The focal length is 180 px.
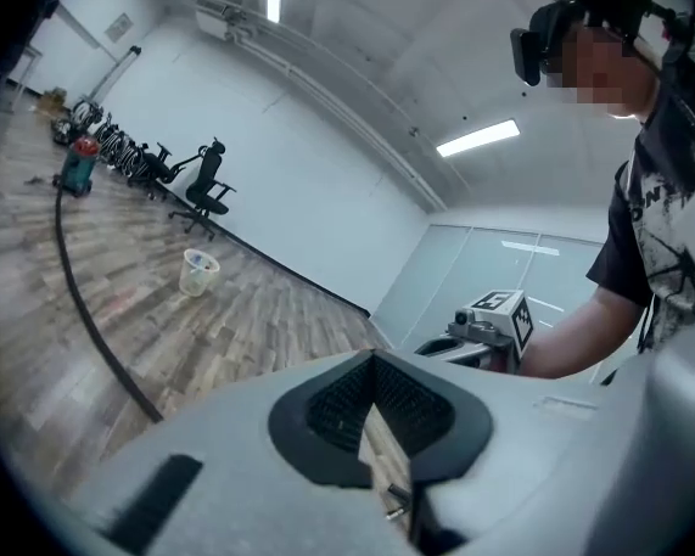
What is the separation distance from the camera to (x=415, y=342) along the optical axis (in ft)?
8.167

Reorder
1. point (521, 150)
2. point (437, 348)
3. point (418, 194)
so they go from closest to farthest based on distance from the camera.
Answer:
point (437, 348) → point (521, 150) → point (418, 194)

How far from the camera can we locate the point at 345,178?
2960 mm

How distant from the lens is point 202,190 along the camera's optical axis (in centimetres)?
192.5

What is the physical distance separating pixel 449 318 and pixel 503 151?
8.586ft

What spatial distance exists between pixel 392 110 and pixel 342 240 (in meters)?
2.408

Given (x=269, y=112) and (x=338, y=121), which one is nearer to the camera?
(x=269, y=112)

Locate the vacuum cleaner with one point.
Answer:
(79, 163)

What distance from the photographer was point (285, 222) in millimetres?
2916

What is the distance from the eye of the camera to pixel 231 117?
213.7 cm

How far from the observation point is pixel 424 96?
6.359 feet

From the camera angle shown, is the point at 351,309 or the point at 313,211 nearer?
the point at 313,211

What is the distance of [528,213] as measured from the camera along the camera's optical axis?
166.5cm

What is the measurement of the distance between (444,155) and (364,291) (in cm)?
272.5

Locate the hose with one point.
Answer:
[82,301]

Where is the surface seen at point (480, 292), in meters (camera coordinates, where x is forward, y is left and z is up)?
(1.956, -1.625, -0.206)

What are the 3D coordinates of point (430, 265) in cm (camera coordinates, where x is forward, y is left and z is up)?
(292.7, -139.2, 19.5)

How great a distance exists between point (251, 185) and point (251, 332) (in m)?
2.433

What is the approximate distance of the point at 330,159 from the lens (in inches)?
110.19
